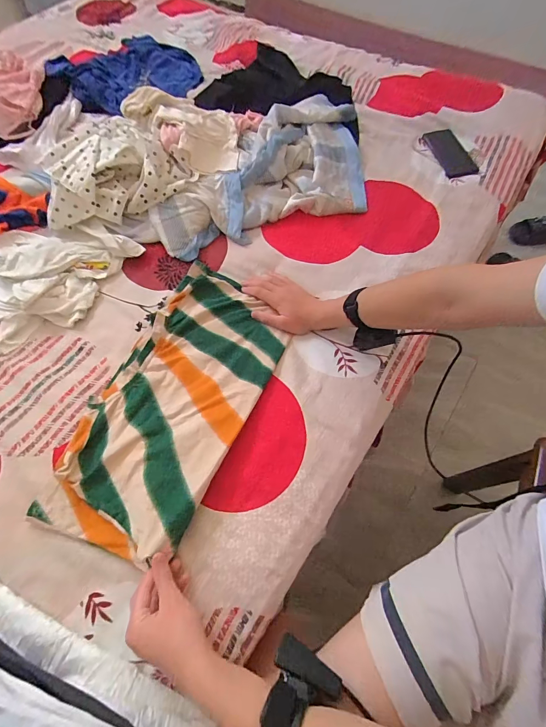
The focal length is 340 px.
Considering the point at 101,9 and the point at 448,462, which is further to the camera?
the point at 101,9

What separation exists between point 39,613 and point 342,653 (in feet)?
1.218

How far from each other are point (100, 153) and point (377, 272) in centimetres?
63.7

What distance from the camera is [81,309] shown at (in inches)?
25.12

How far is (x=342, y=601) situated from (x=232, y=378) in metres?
0.709

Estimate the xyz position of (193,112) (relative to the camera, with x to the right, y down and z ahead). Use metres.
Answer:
(-0.192, -0.607, 0.812)

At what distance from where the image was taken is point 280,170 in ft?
2.564

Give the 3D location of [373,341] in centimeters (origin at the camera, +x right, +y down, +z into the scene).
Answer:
(16.7, -3.7, 56.5)

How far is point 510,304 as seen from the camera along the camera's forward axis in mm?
382

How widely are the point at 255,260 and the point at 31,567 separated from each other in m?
0.623

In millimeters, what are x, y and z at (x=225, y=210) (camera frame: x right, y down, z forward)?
(-104, -336, 739)

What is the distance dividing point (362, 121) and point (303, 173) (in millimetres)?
284

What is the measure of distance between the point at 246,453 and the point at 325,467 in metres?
0.122

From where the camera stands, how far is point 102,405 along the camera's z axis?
1.802 feet

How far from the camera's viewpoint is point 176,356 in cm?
59.3

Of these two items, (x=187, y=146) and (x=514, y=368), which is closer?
(x=187, y=146)

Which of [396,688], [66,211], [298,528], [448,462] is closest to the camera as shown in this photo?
[396,688]

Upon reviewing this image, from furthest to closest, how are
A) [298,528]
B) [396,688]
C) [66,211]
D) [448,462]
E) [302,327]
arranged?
[448,462] > [66,211] > [302,327] > [298,528] > [396,688]

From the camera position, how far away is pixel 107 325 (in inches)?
25.18

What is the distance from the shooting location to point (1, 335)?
608 millimetres

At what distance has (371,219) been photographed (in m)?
0.762

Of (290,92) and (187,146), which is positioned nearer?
(187,146)

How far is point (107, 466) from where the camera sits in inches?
19.64
